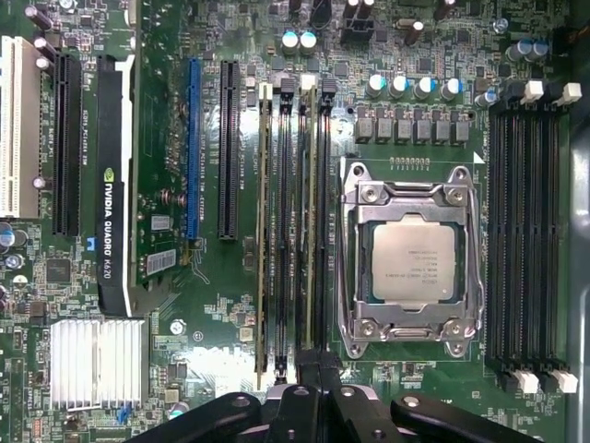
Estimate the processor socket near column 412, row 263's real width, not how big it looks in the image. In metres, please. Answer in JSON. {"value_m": 0.044}
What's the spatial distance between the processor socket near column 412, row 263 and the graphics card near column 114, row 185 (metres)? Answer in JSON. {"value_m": 0.142}
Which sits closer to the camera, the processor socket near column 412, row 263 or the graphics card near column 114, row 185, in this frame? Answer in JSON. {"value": "graphics card"}
